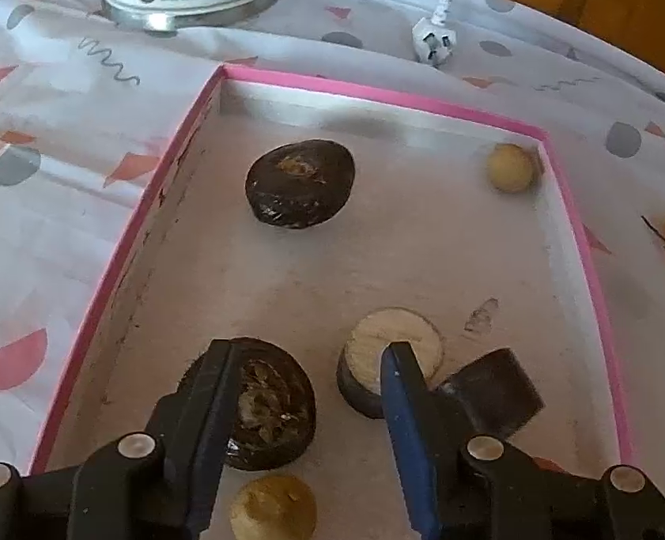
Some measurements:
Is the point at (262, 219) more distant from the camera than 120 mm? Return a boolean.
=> true
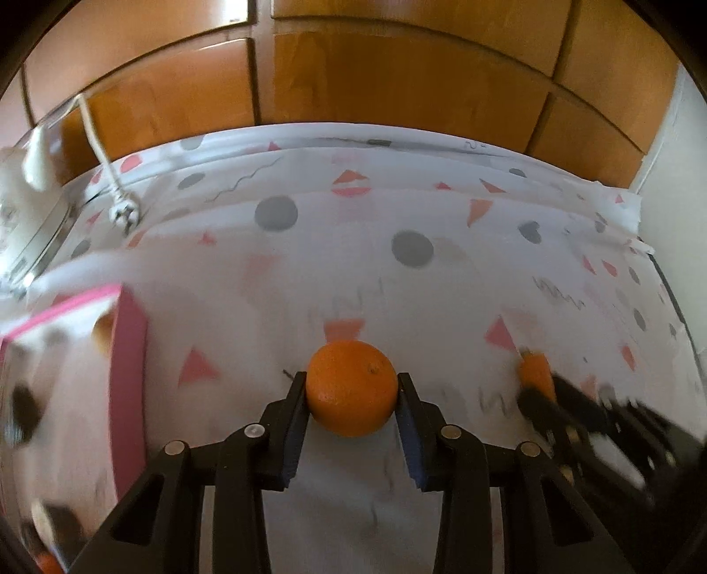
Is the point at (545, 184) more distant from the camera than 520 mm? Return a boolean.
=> false
